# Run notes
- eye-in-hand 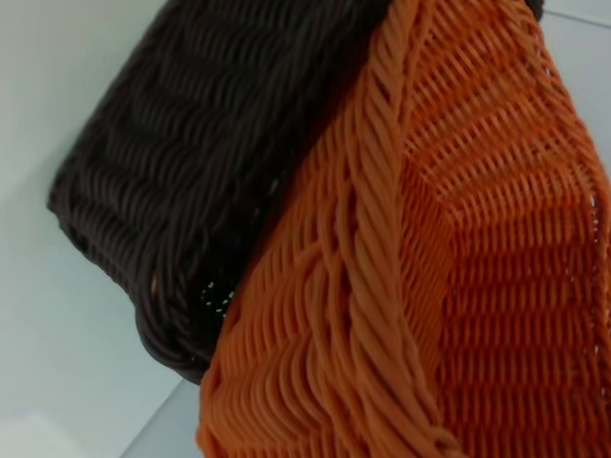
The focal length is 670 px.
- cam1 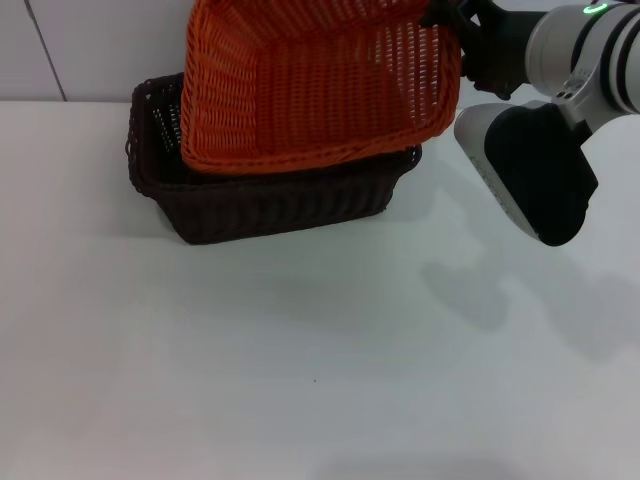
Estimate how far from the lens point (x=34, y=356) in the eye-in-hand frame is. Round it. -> about 32 centimeters
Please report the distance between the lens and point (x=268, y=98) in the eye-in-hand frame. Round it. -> about 23 centimeters
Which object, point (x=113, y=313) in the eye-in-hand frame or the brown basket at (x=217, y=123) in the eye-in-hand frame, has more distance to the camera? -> point (x=113, y=313) in the eye-in-hand frame
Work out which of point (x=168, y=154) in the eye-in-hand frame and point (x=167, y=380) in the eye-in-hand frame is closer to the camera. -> point (x=168, y=154) in the eye-in-hand frame
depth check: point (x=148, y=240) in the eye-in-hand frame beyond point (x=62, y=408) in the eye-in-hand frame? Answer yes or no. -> no
